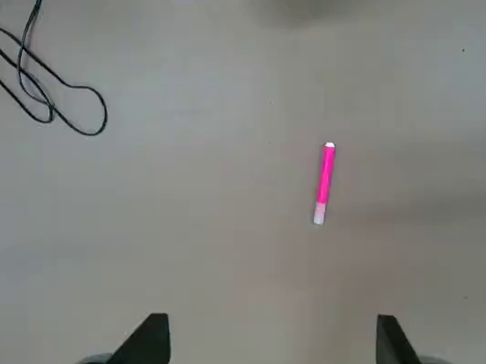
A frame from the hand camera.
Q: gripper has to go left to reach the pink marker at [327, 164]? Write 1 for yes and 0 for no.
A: 0
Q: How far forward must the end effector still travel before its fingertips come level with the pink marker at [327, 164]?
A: 0.41 meters.
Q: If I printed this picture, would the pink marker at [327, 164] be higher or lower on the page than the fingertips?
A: Higher.
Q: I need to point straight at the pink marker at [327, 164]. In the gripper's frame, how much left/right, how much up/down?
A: Right by 0.05 meters, then up by 0.06 meters.
